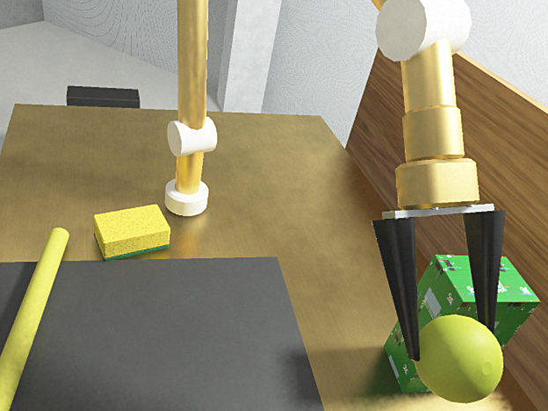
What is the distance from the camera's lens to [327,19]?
105.22 inches

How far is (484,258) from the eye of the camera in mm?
370

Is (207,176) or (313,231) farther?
(207,176)

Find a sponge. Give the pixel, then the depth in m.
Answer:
(131, 232), 0.625 m

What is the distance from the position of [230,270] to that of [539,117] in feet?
1.662

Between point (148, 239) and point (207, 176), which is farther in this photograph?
point (207, 176)

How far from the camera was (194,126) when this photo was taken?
0.650m

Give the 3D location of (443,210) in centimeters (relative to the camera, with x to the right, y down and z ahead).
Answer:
(13.4, 0.4, 35.9)

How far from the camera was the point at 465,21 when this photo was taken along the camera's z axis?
36.4 centimetres

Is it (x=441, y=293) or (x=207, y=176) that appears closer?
(x=441, y=293)

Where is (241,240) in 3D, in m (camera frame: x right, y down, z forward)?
(-0.052, 0.054, 0.712)

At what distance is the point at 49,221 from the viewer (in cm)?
66.5

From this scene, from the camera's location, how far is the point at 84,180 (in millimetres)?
755

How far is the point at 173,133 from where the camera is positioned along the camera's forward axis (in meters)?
0.660

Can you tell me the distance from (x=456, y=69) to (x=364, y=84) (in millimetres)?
2002

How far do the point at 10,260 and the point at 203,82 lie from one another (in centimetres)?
34.7

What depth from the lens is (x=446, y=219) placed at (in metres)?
0.864

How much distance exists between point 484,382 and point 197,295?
378mm
